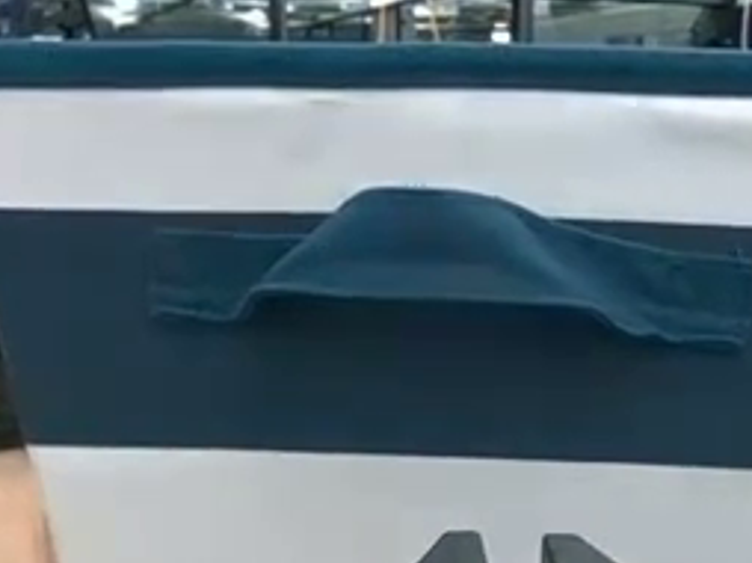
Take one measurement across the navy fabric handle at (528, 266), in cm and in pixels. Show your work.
True span ≈ 14.9 cm
Endpoints: (157, 248), (751, 277)
Span in the image = sqrt((751 - 157)^2 + (277 - 248)^2) = 595 px
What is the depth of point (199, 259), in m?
0.240
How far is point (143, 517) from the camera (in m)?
0.273
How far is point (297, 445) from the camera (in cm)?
26.0
